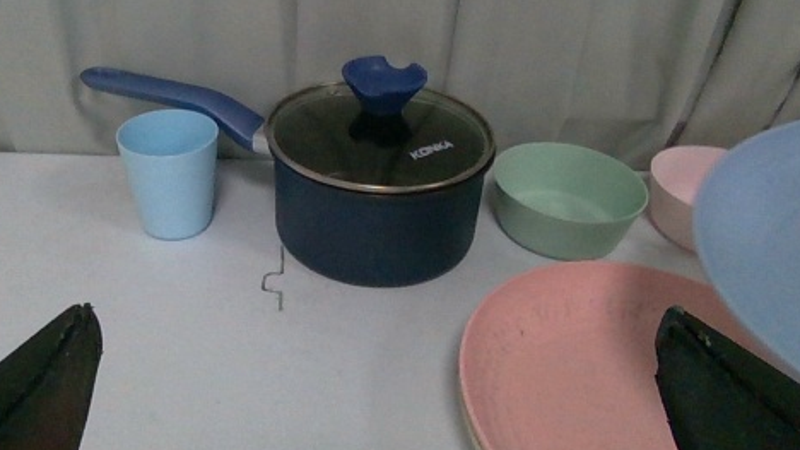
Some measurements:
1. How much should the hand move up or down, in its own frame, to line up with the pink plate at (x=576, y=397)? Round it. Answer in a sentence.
That's 25 cm down, gripper frame.
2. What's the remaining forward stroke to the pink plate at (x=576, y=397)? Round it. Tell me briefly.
The pink plate at (x=576, y=397): 20 cm.
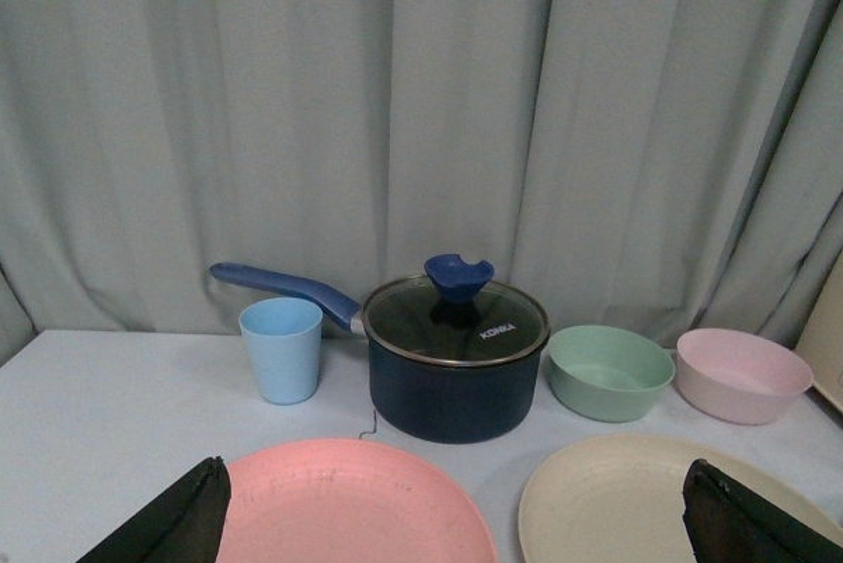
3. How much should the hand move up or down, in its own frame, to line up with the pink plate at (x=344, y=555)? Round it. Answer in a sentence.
That's 25 cm down, gripper frame.
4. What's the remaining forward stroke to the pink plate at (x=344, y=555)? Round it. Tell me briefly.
The pink plate at (x=344, y=555): 19 cm.
